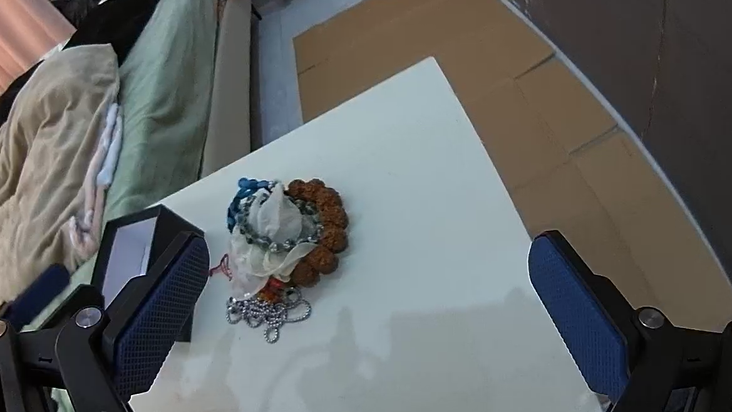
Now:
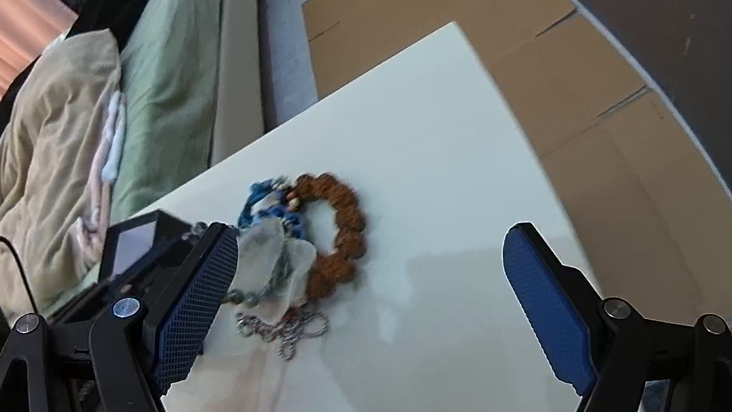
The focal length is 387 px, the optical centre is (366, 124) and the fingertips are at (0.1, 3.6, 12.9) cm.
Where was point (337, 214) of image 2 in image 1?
[324, 212]
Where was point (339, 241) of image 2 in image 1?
[325, 234]
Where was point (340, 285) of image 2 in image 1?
[323, 275]
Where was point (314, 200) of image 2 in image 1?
[304, 201]
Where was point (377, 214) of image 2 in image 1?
[359, 214]
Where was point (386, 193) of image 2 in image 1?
[366, 196]
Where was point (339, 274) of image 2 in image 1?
[324, 263]
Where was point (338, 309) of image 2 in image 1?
[321, 297]
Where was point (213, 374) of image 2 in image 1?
[199, 359]
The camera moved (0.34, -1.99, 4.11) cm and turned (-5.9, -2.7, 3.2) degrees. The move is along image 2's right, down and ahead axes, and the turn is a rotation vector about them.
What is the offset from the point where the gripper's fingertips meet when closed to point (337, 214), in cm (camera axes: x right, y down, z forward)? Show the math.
Match in image 1: (324, 212)
Lens distortion: small
Corrected for the turn = (324, 212) rotated by (5.9, 2.7, -3.2) degrees = (347, 172)
Disparity in y = 172 - 214 = -42 px
Pixels from centre = 172 - 124 = 48 px
Depth = (focal length * move down - pixels from centre * move ahead) / disparity = (387 * (-1.99) - 48 * 4.11) / (-42) = (-770.13 - 197.28) / (-42) = -967.41 / (-42) = 23.0 cm
Right of the camera = (x - centre x) * depth / focal length = (337 - 366) * 23.0 / 387 = -1.7 cm
Down from the camera = (y - centre y) * depth / focal length = (214 - 124) * 23.0 / 387 = 5.3 cm
From the fingertips = (right, down, depth) - fingertips = (-1.7, 5.3, 23.0) - (0.1, 3.6, 12.9) = (-1.8, 1.7, 10.1) cm
Is that point where the fingertips would close? no
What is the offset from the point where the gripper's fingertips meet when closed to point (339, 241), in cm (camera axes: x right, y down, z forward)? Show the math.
Match in image 1: (325, 234)
Lens distortion: small
Corrected for the turn = (325, 234) rotated by (5.9, 2.7, -3.2) degrees = (349, 193)
Disparity in y = 193 - 241 = -48 px
Pixels from centre = 193 - 124 = 69 px
Depth = (focal length * move down - pixels from centre * move ahead) / disparity = (387 * (-1.99) - 69 * 4.11) / (-48) = (-770.13 - 283.59) / (-48) = -1053.72 / (-48) = 22.0 cm
Right of the camera: about -1.6 cm
Down from the camera: about 6.8 cm
From the fingertips = (right, down, depth) - fingertips = (-1.6, 6.8, 22.0) - (0.1, 3.6, 12.9) = (-1.7, 3.2, 9.1) cm
Is that point where the fingertips would close? no
